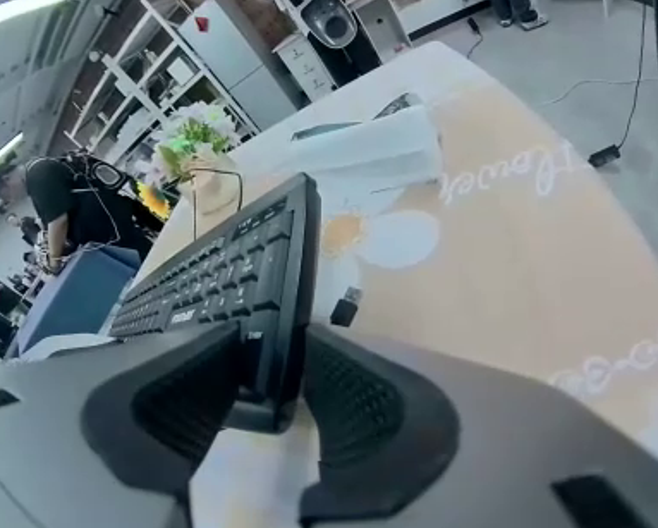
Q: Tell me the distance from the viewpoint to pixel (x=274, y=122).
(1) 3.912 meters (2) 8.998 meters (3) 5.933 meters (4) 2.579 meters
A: (4) 2.579 meters
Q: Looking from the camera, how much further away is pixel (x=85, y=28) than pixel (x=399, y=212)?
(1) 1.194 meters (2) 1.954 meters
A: (1) 1.194 meters
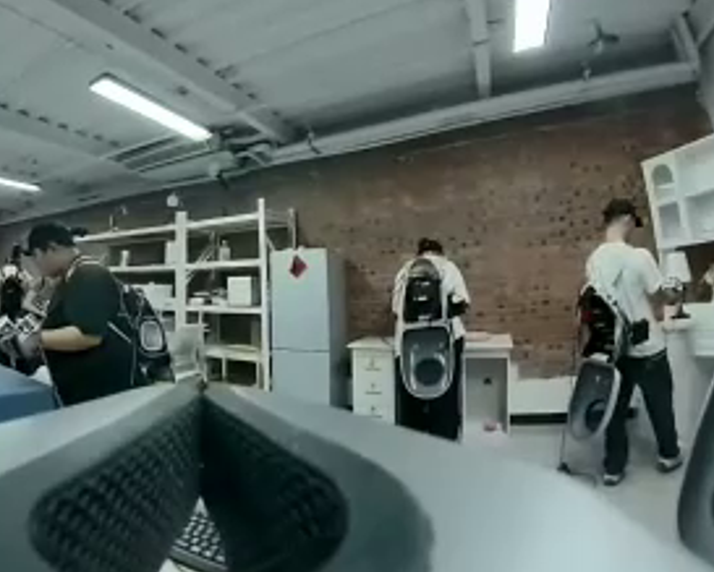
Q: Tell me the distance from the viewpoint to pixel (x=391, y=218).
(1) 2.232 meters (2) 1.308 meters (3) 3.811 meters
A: (3) 3.811 meters
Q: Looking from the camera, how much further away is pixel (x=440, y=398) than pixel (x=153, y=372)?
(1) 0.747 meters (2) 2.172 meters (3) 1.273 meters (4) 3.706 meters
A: (3) 1.273 meters
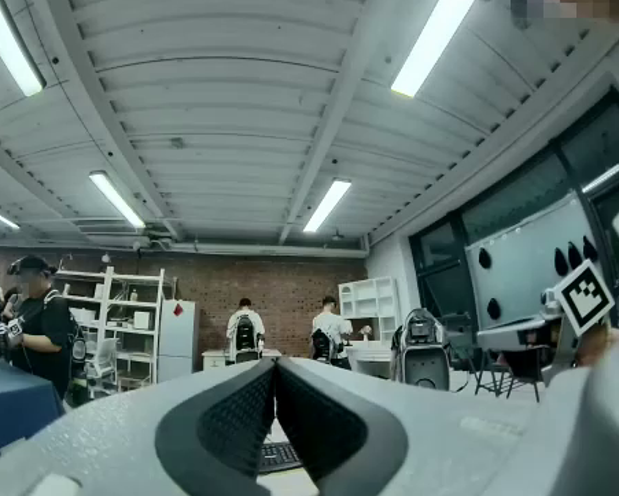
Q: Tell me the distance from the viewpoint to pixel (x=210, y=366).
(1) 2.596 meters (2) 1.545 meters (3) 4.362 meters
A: (1) 2.596 meters
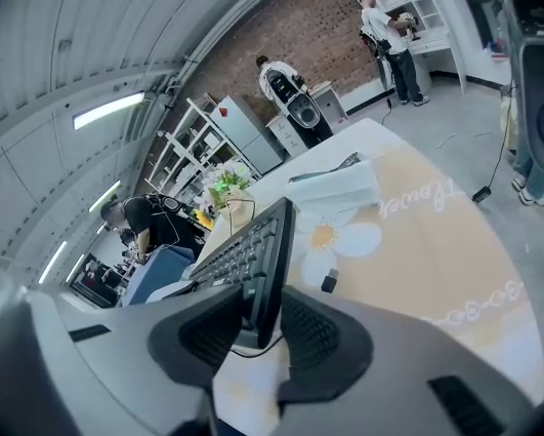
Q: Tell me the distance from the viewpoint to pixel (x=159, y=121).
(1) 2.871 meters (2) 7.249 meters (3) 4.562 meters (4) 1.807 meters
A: (1) 2.871 meters
